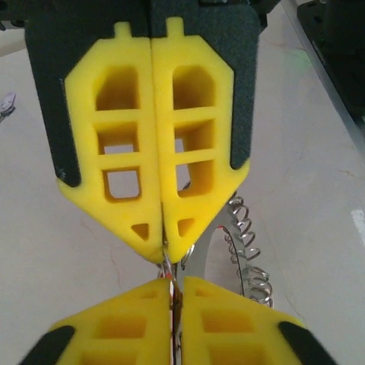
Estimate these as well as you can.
Range to point 351,212? 236 millimetres
camera to point 275,259 distance pls 232 millimetres
how far away is point 104,168 from the camera in this shot 75 millimetres
how far between point 351,212 and point 240,44 209 millimetres
I'd like to know the distance between point 147,319 and point 102,39. 64 millimetres
